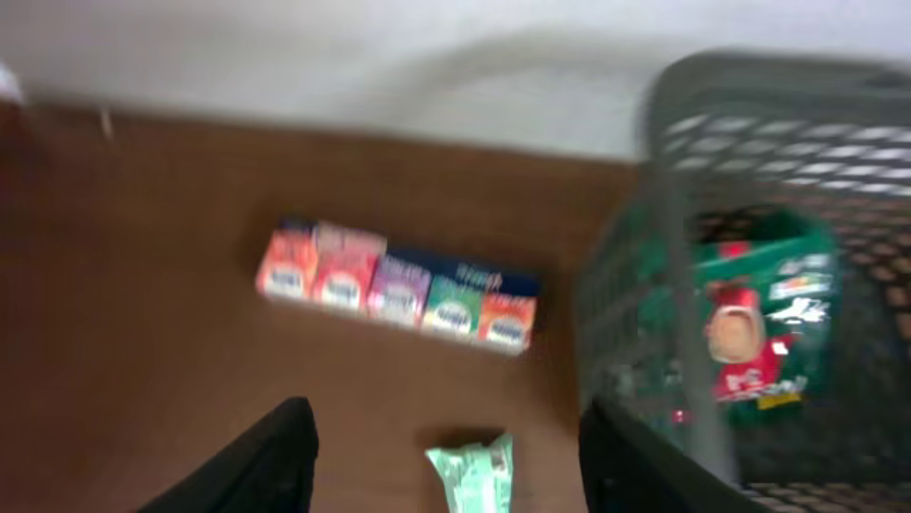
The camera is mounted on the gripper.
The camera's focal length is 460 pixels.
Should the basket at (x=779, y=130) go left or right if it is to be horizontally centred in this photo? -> left
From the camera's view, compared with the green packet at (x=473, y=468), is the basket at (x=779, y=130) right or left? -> right
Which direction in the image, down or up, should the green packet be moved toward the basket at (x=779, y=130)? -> up
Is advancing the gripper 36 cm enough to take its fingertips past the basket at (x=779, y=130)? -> Yes
